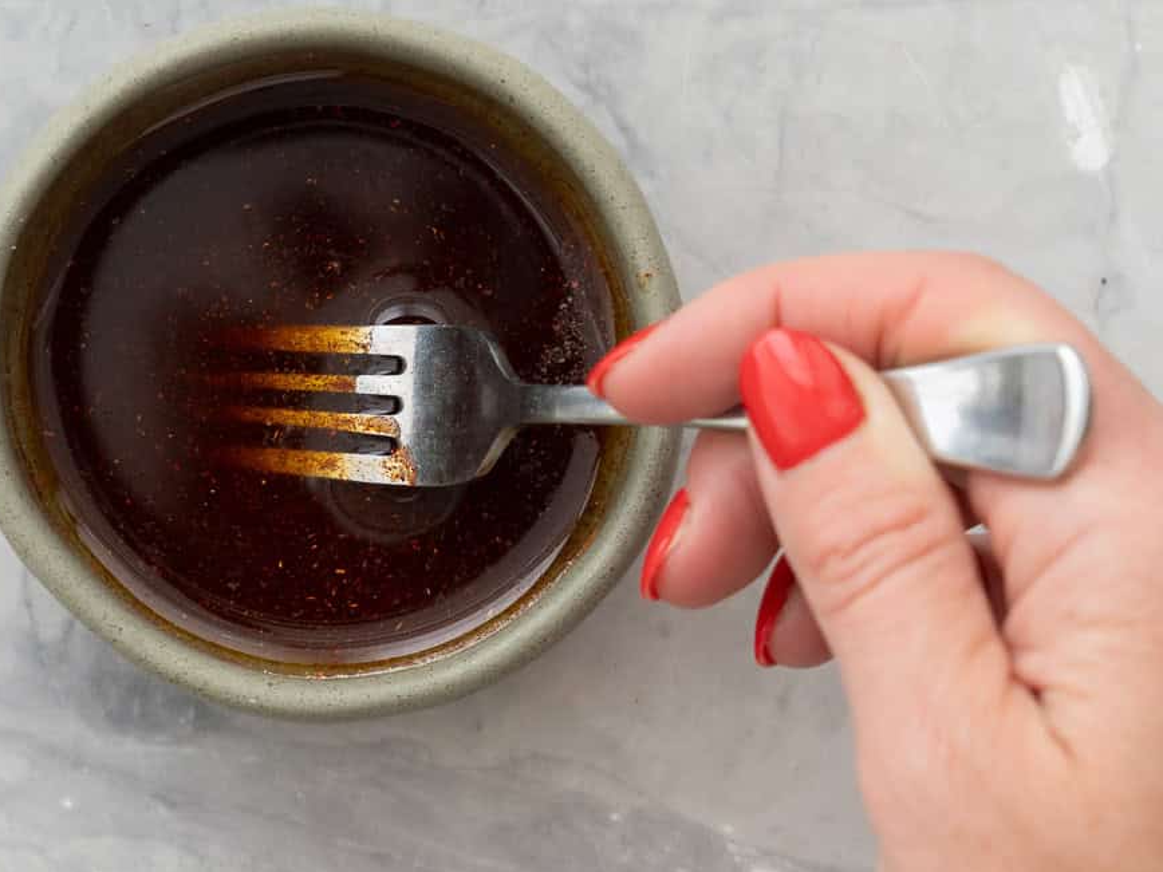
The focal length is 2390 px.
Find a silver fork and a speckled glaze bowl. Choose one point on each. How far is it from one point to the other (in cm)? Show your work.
Silver fork: at (487, 409), depth ≈ 38.8 cm
Speckled glaze bowl: at (160, 101), depth ≈ 38.7 cm
Gap in the image plane ≈ 7.3 cm
Depth gap = 38.8 − 38.7 = 0.1 cm
Total distance = √(gap in the image plane² + depth gap²) = √(7.3² + 0.1²) = 7.3 cm
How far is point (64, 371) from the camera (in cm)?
40.8
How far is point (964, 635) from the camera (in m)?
0.316
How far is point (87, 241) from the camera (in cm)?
40.8
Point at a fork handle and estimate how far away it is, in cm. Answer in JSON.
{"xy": [937, 406], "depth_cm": 32.8}
